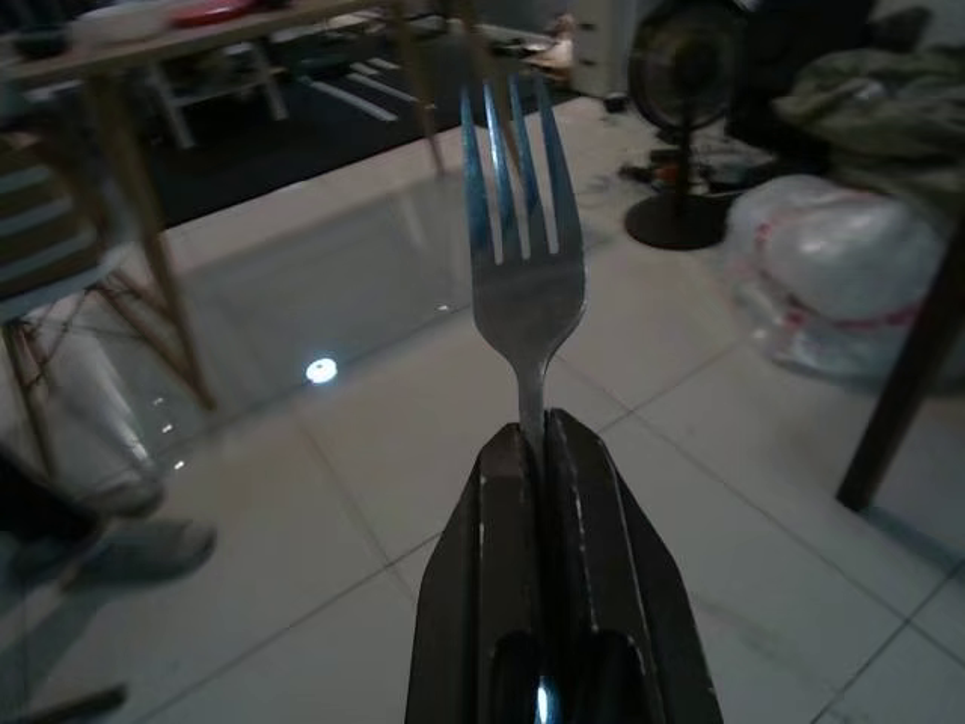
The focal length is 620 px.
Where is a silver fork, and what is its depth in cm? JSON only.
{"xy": [528, 297], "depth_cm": 12.3}
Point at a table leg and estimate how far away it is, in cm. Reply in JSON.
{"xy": [118, 142], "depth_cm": 117.6}
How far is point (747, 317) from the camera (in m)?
1.343
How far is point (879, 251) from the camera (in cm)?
105.4
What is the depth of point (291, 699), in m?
0.851
